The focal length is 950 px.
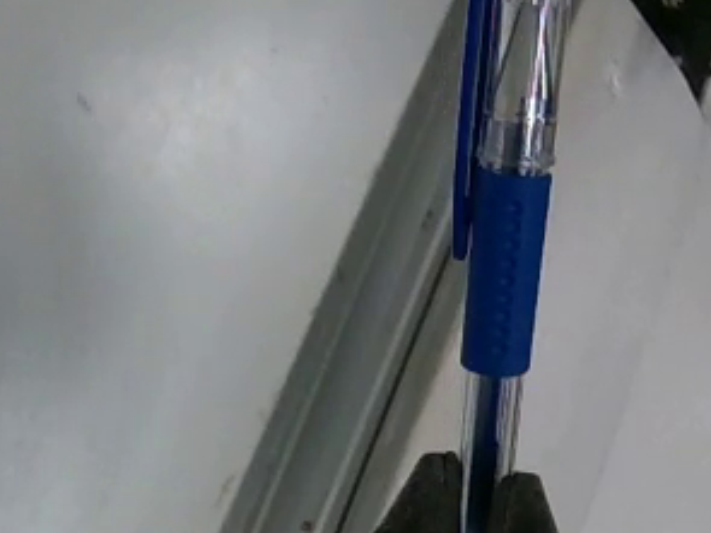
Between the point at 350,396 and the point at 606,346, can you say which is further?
the point at 606,346

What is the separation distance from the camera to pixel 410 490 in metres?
0.128

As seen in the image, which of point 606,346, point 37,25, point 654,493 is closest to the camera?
point 37,25

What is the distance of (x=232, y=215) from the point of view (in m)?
0.347

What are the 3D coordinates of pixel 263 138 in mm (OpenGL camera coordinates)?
(-31, 44, -354)

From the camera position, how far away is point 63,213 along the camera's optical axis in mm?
310

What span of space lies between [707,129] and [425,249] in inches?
9.20

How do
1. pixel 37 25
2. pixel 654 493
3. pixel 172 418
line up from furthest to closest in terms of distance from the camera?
pixel 654 493, pixel 172 418, pixel 37 25

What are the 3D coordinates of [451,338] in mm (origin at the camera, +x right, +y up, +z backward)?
(42, -32, -412)

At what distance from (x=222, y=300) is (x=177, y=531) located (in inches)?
3.25

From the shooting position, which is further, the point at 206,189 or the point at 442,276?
the point at 442,276

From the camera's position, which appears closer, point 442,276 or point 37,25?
point 37,25

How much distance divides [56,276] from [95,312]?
0.016 m

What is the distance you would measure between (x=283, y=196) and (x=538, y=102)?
0.243 metres

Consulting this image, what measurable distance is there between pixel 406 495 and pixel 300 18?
26.6cm

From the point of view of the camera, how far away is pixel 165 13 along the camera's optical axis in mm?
329

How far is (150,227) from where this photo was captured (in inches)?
12.91

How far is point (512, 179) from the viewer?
0.124m

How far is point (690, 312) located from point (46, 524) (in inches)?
15.07

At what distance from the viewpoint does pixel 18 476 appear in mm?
303

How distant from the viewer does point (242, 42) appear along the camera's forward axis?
1.138ft

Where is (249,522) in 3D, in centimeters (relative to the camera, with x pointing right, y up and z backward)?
(-3.9, -9.6, -35.7)

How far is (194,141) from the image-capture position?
33.7 cm
